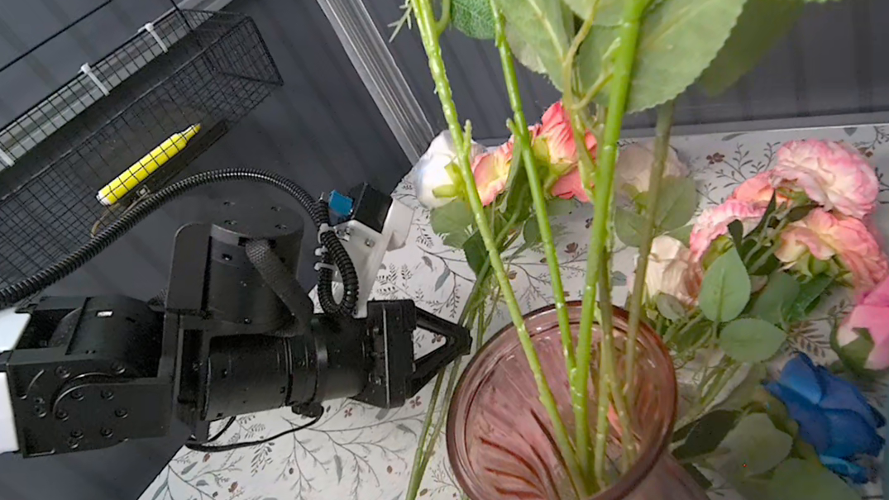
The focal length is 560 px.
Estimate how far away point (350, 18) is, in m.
0.930
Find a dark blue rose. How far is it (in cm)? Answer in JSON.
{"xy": [837, 418], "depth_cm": 32.3}
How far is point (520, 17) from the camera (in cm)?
18.3
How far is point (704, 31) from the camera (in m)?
0.151
